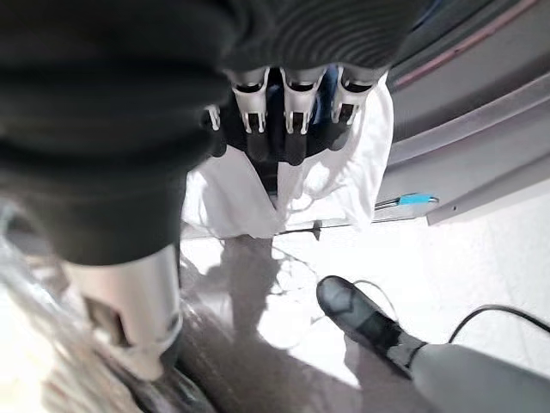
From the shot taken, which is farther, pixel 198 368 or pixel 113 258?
pixel 198 368

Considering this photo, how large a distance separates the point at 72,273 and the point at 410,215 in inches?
23.29

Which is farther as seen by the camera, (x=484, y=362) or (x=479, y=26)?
(x=484, y=362)

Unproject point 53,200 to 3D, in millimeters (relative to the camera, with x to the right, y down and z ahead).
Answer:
(-43, -4, 56)

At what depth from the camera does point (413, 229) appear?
0.614 meters

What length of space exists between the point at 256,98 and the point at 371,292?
58.2cm

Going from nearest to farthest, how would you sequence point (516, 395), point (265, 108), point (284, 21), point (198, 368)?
point (284, 21)
point (265, 108)
point (516, 395)
point (198, 368)

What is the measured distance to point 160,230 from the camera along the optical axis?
71 mm

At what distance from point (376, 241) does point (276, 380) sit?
14.60 inches

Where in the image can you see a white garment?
[258,201]

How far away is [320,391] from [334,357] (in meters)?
0.073

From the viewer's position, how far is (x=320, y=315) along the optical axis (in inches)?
23.25

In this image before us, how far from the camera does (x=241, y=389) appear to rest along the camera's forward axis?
22.41 inches

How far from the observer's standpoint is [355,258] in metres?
0.610

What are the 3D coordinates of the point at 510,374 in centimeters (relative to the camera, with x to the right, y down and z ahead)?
(22.8, 14.2, 24.6)

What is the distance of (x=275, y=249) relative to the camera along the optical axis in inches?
24.37

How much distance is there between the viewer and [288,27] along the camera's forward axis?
0.058 meters

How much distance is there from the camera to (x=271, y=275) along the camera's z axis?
609 millimetres
